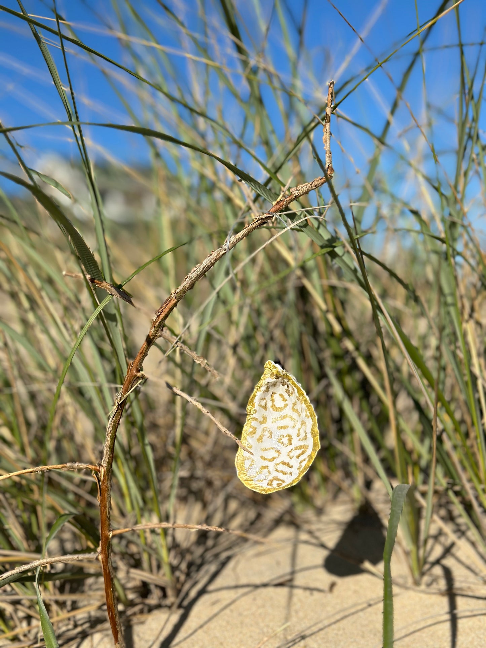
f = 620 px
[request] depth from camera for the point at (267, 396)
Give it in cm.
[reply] About 39.6 cm.
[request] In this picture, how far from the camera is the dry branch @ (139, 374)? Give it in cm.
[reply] About 39.3 cm.
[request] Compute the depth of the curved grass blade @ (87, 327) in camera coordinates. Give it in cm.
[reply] About 38.2 cm.
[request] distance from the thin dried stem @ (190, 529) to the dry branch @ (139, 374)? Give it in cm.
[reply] About 11.4 cm.
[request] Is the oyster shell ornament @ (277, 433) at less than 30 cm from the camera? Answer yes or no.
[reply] No.
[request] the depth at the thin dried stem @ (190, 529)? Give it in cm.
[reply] About 42.1 cm.
